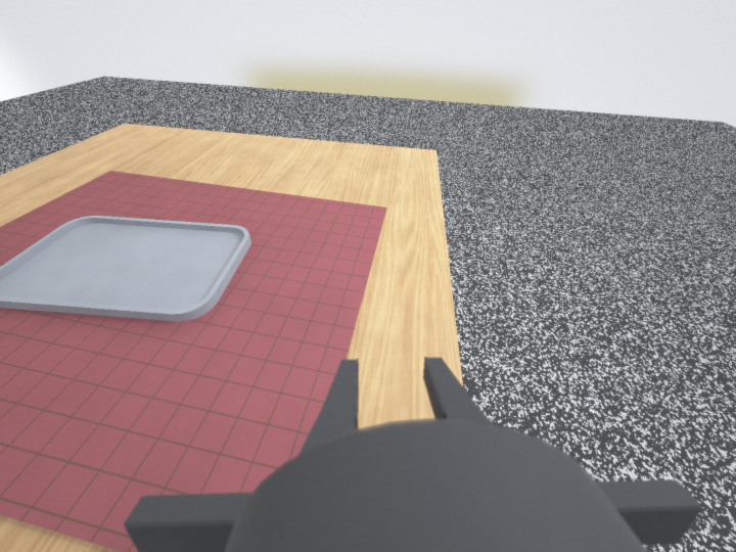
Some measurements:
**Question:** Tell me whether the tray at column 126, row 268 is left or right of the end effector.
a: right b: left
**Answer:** b

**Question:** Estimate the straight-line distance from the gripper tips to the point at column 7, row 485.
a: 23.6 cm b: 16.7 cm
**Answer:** a

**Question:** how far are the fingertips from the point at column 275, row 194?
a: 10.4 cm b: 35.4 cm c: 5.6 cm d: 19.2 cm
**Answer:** b

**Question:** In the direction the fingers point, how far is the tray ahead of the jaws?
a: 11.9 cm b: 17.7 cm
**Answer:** b

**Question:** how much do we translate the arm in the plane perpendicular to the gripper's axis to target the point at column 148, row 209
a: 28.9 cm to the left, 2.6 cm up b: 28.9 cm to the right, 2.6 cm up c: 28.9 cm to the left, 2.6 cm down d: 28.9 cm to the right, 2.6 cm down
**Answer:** a

